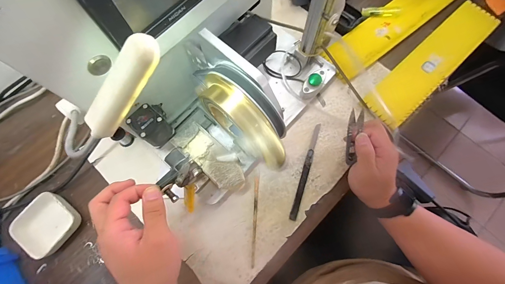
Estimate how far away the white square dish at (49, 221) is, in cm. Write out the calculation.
Edges: (21, 248), (67, 202)
Physical span across the line of sight ≈ 10.8 cm
Apparent span = sqrt((67 - 21)^2 + (248 - 202)^2) = 65 px
Focal length ≈ 240 px
Distance from the camera = focal length * physical span / apparent span = 240 * 10.8 / 65 = 39.9 cm
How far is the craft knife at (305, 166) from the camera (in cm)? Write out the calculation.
Edges: (319, 123), (291, 220)
Physical span across the line of sight ≈ 17.9 cm
Apparent span = sqrt((319 - 291)^2 + (220 - 123)^2) = 101 px
Distance from the camera = focal length * physical span / apparent span = 240 * 17.9 / 101 = 42.5 cm
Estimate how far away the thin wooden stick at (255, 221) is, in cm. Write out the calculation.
Edges: (256, 175), (252, 267)
Physical span across the line of sight ≈ 15.6 cm
Apparent span = sqrt((256 - 252)^2 + (267 - 175)^2) = 92 px
Distance from the camera = focal length * physical span / apparent span = 240 * 15.6 / 92 = 40.7 cm
